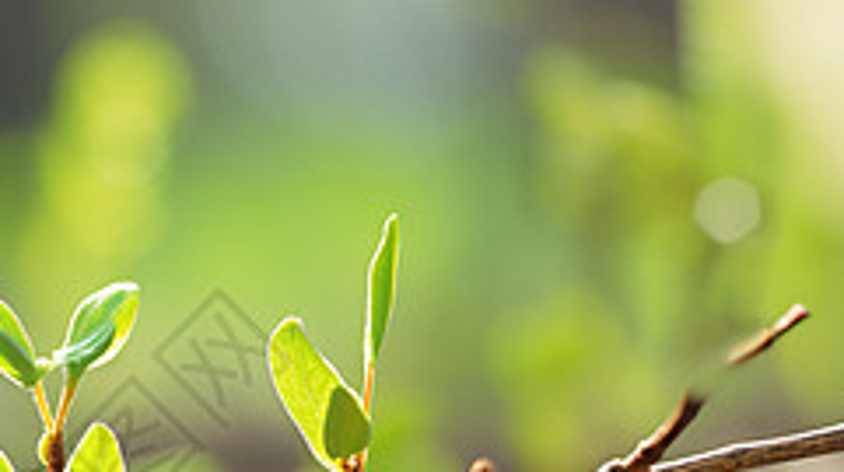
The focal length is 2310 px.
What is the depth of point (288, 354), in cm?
26.5
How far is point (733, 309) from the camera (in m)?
0.411
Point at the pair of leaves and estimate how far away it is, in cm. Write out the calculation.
Location: (323, 382)
Endpoints: (309, 445), (390, 218)
Apparent size = sqrt((390 - 309)^2 + (445 - 218)^2) = 241 px
Real size: about 2.8 cm
Depth = focal length * real size / apparent size = 2310 * 2.8 / 241 = 26.8 cm
